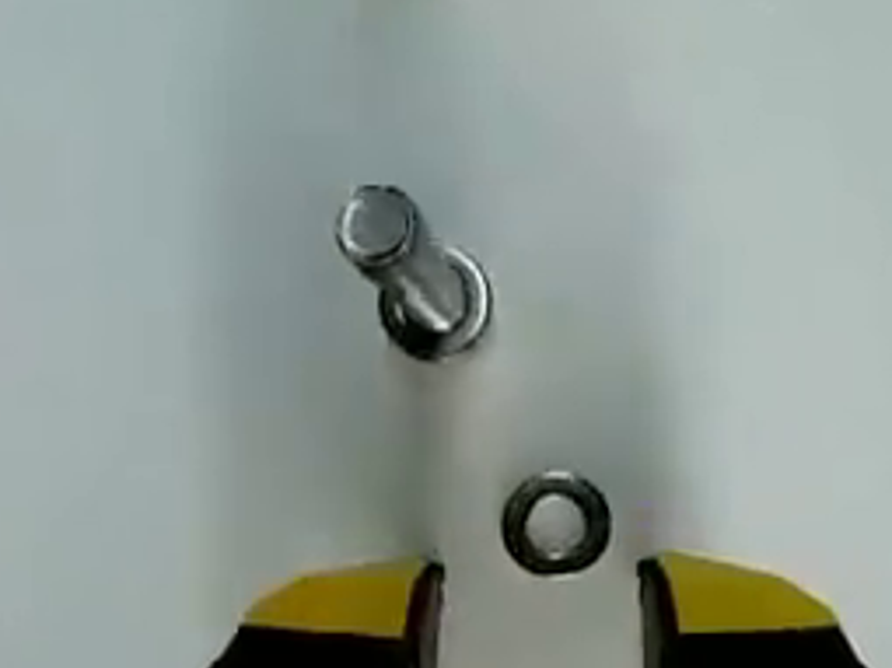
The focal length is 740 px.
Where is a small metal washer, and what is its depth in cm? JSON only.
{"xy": [557, 484], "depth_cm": 12.8}
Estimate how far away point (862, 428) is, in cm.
12.9
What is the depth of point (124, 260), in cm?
14.1
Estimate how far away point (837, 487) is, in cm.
12.6
